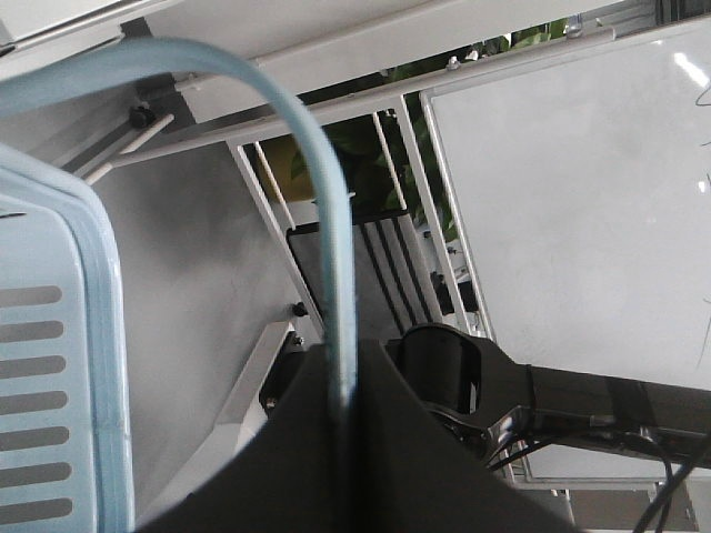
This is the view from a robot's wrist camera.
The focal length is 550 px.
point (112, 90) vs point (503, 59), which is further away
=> Point (112, 90)
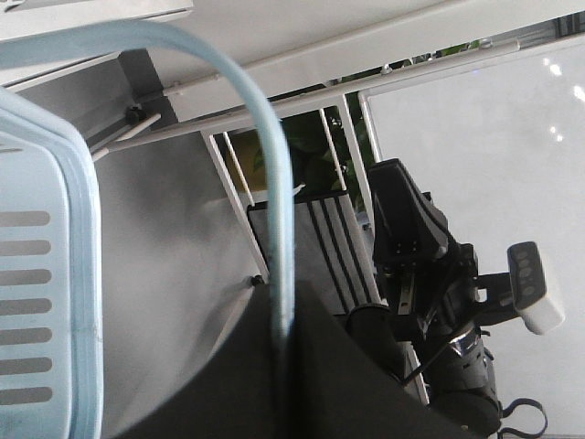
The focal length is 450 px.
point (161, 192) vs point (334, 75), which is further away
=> Point (161, 192)
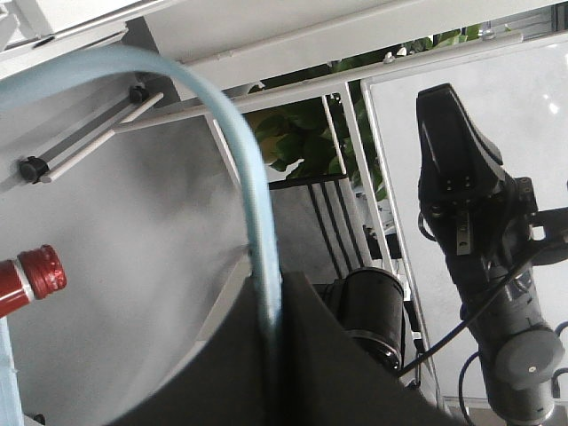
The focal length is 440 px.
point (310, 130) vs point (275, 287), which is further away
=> Point (310, 130)
